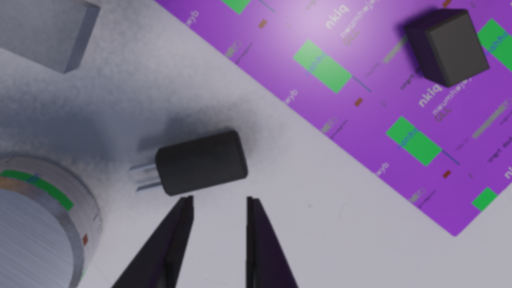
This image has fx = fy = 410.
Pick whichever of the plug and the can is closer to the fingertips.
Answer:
plug
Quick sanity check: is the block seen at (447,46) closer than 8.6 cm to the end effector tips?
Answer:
no
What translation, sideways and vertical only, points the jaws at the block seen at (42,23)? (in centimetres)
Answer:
8.8 left, 6.9 up
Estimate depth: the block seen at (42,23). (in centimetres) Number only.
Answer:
19.6
